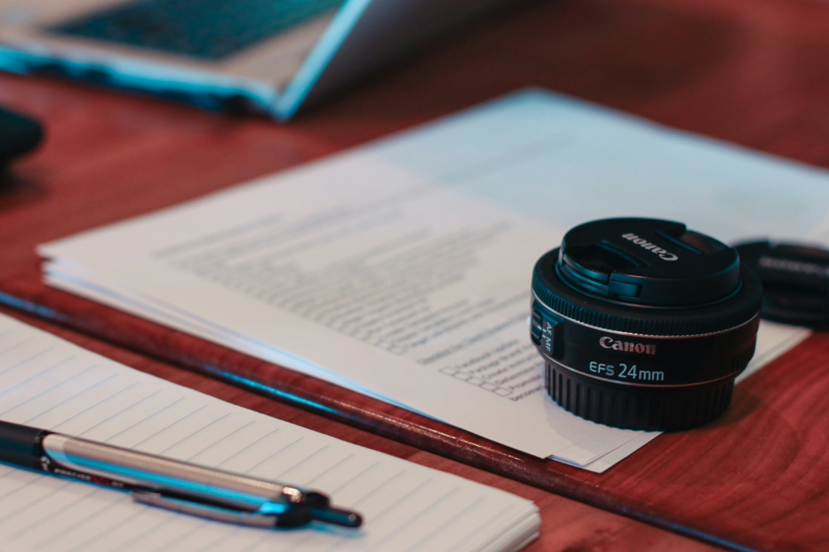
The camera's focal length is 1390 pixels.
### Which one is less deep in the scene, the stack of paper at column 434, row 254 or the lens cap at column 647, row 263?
The lens cap.

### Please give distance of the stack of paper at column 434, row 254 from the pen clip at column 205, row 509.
About 18.1 cm.

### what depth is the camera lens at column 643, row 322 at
About 38.1 cm.

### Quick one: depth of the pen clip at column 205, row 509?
About 36.3 cm.

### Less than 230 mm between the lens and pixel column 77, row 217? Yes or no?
No.

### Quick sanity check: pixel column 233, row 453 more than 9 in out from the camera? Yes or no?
Yes.

